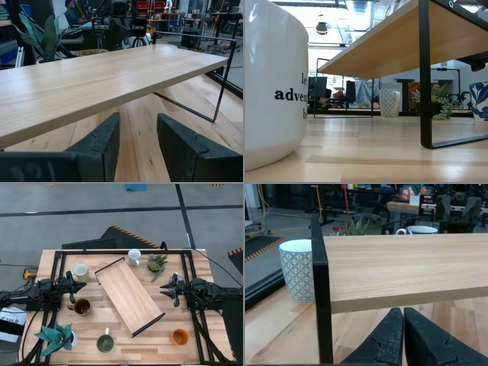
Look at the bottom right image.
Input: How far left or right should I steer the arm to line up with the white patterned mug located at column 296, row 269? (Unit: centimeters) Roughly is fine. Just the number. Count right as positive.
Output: -17
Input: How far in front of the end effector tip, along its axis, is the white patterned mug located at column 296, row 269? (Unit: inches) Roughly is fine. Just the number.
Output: 12
